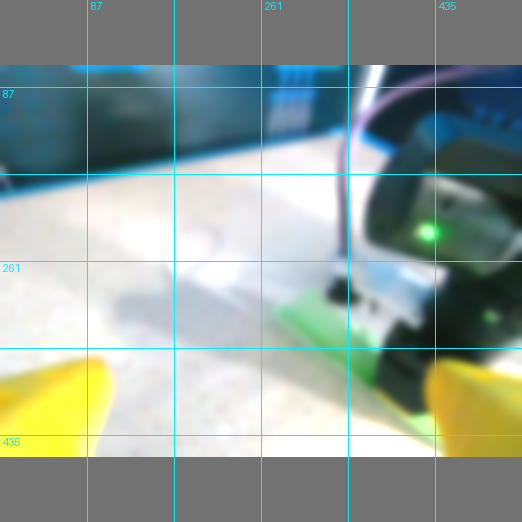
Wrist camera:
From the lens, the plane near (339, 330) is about 30 centimeters away.
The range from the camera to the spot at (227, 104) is 61 centimeters.
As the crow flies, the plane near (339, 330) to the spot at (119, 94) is 47 centimeters.
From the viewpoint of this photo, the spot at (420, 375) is 22 centimeters away.
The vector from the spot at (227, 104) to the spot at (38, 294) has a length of 47 centimeters.
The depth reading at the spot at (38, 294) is 32 centimeters.
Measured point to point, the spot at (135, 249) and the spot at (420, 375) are 33 centimeters apart.
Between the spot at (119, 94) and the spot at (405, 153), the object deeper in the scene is the spot at (119, 94).
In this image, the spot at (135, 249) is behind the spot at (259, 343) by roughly 7 centimeters.
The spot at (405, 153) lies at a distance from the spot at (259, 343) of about 22 centimeters.
